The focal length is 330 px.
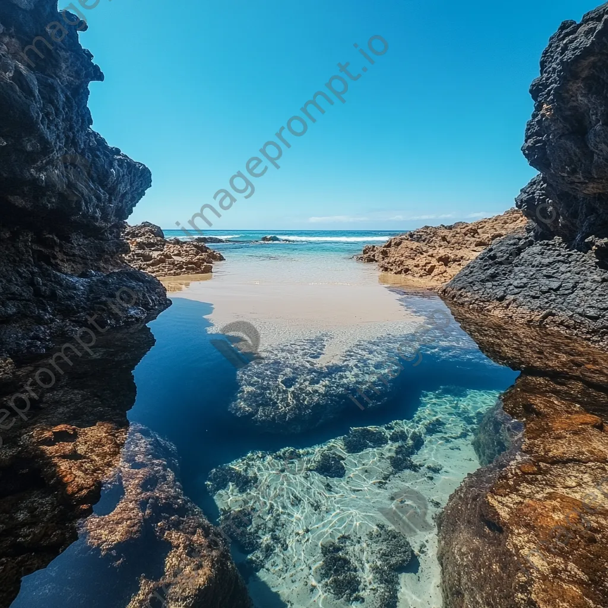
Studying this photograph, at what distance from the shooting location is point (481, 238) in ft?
75.4

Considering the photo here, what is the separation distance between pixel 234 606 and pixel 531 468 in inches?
129

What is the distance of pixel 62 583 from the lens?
248 centimetres

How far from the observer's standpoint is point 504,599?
236 cm

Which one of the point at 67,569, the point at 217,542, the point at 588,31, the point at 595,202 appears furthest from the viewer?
the point at 595,202

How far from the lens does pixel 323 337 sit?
8.26m

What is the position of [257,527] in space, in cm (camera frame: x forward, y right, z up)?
(340, -48, -232)

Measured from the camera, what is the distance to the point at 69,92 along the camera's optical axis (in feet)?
25.8

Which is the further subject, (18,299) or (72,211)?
(72,211)

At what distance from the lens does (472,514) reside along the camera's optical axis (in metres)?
3.19

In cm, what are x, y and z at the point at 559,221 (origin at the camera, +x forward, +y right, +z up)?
(1044, 813, 262)

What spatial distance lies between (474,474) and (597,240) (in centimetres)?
839

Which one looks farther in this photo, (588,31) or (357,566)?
(588,31)

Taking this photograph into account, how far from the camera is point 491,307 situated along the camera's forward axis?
10.9m

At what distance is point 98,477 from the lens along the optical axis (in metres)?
3.47

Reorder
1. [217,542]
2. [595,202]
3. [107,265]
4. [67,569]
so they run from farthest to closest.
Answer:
[107,265]
[595,202]
[217,542]
[67,569]

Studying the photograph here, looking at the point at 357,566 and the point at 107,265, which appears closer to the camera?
the point at 357,566

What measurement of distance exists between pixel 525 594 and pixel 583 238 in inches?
408

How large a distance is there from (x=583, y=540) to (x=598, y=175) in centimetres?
844

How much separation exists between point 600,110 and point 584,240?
12.4 feet

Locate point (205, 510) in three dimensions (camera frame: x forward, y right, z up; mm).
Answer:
(3559, -1068, -2242)

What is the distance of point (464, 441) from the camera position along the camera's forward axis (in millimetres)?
4727

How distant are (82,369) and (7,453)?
2.58 metres
